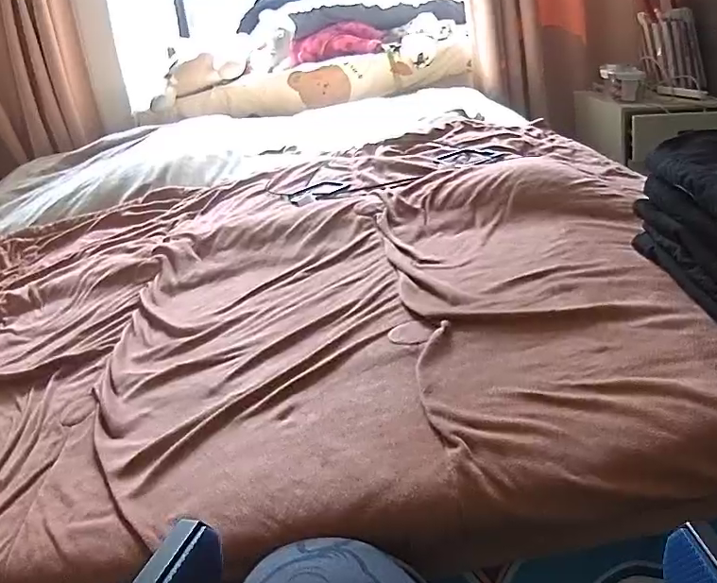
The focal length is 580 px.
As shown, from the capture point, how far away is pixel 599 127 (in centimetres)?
142.7

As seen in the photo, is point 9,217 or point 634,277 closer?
point 634,277

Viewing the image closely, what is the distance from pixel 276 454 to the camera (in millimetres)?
390

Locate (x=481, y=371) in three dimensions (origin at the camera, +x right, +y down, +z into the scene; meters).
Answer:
(0.090, 0.059, 0.431)

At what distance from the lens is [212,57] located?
1581 mm

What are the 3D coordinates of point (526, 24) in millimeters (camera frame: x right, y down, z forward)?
(418, -724, 1438)

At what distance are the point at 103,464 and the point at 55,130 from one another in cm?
135.9

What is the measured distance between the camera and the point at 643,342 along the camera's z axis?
1.396 ft

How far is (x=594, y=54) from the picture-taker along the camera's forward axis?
150.4 cm

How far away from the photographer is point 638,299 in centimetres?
48.2

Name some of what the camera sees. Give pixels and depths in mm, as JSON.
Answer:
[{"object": "bedside cabinet", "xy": [649, 122], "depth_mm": 1289}]

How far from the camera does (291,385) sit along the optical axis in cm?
45.7

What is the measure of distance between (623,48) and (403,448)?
5.114ft

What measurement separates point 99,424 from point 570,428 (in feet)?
1.23

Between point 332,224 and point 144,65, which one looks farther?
point 144,65

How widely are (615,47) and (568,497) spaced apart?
5.097ft

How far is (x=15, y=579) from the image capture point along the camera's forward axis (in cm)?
33.5

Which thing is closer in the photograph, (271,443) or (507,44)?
(271,443)
